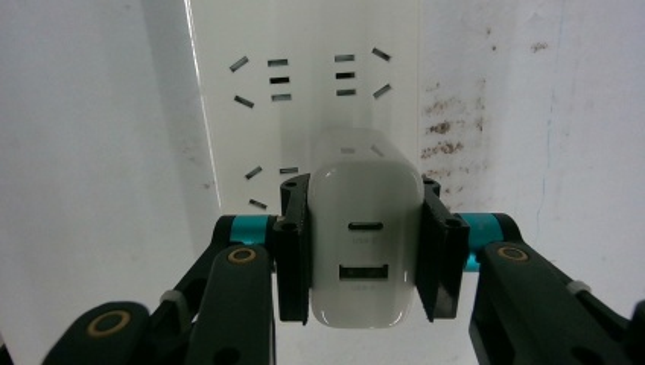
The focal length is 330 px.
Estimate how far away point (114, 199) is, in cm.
16.1
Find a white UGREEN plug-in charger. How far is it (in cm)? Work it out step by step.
Position in the image: (365, 183)
Opposite edges: (312, 228), (419, 228)
Span in pixels = 419 − 312 = 107 px
Real span ≈ 2.9 cm
Depth = focal length × real span ÷ span in pixels = 330 × 2.9 ÷ 107 = 8.9 cm
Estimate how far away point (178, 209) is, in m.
0.165
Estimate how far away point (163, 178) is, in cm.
16.0
